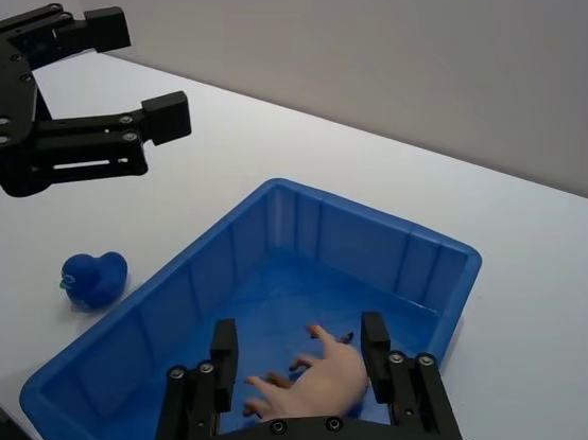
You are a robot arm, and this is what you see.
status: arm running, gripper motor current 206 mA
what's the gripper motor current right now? 206 mA
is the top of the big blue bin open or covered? open
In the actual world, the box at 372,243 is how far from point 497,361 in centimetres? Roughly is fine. approx. 13 centimetres
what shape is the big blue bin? rectangular
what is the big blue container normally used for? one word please storage
